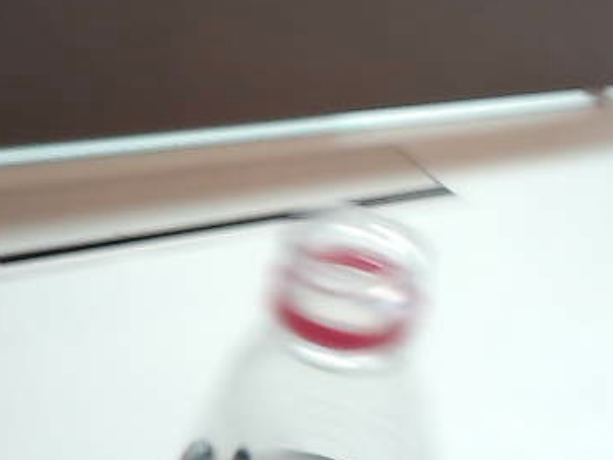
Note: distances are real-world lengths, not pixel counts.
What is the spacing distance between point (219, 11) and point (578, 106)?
495 millimetres

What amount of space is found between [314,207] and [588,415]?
0.263m

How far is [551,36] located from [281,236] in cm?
39.9

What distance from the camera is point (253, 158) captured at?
2.285ft

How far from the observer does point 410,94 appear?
76.7 cm

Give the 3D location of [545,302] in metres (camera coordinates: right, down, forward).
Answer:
(0.169, 0.051, 0.555)

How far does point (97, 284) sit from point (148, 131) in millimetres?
200

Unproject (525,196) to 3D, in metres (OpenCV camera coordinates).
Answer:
(0.197, -0.031, 0.696)

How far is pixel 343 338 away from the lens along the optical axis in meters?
0.159

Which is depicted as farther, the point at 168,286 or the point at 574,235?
the point at 574,235

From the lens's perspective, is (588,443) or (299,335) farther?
(588,443)

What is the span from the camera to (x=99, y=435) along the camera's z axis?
40.8 centimetres

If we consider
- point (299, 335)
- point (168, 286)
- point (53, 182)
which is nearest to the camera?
point (299, 335)

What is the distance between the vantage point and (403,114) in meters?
0.825

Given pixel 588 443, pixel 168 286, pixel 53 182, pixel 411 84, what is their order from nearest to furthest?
1. pixel 588 443
2. pixel 168 286
3. pixel 53 182
4. pixel 411 84

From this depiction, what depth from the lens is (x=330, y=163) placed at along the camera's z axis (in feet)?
2.321

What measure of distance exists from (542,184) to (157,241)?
0.368m

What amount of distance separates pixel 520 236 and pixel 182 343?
0.303 metres

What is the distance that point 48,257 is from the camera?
53.5 cm

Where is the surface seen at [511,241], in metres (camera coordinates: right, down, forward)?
(0.165, 0.009, 0.624)

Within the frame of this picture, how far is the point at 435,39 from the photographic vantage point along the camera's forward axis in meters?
0.736

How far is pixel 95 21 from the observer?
0.588m

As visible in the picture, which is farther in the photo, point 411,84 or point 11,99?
point 411,84
